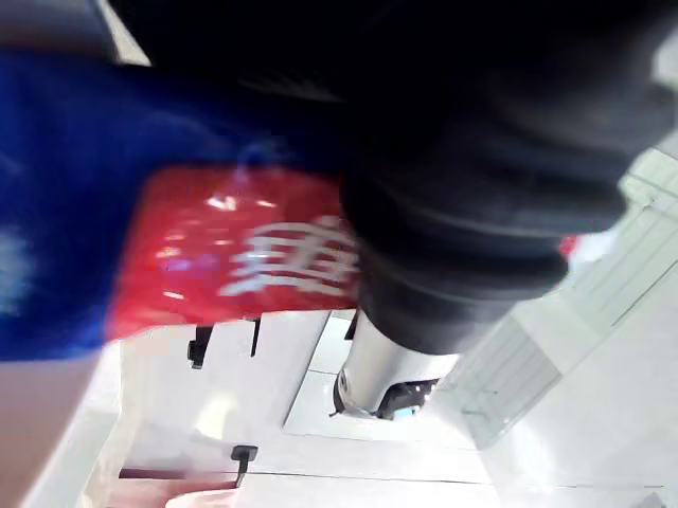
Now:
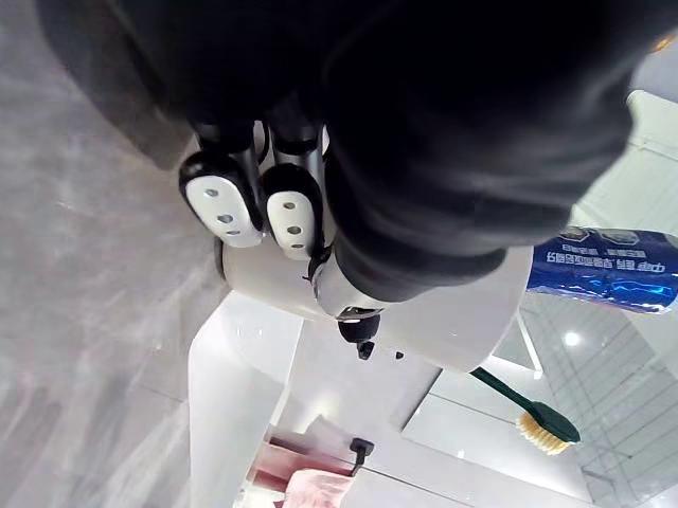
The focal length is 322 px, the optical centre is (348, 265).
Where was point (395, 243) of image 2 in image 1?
moved
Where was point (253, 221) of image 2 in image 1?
out of view
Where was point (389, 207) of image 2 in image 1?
moved
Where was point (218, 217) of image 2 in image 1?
out of view
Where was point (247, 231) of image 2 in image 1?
out of view
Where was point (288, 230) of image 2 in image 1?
out of view
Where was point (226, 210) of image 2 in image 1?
out of view
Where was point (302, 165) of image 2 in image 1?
out of view
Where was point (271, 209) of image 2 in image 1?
out of view
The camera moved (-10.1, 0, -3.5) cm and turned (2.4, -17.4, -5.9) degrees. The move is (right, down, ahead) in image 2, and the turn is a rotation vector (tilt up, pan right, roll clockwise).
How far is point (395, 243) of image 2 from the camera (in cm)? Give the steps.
Same point in image 1: it moved, so can't triangulate
Depth ≈ 6.6 cm
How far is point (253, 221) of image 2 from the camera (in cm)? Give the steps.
Same point in image 1: out of view, so can't triangulate
Depth ≈ 11.1 cm
